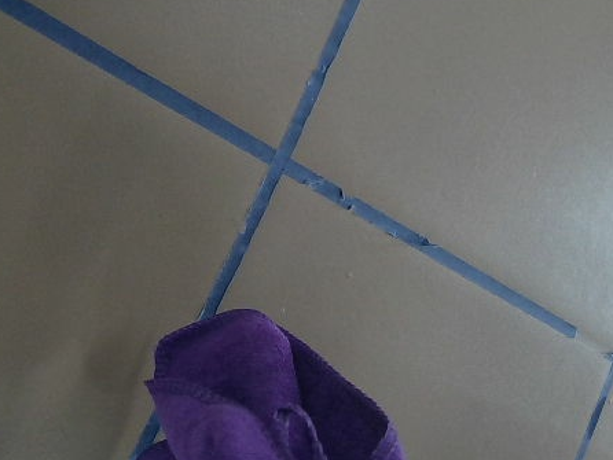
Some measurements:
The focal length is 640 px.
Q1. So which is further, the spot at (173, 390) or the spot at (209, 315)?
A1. The spot at (209, 315).

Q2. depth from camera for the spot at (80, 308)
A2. 12.9 inches.

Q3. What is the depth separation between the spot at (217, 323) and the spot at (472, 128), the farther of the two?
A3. 5.7 inches.

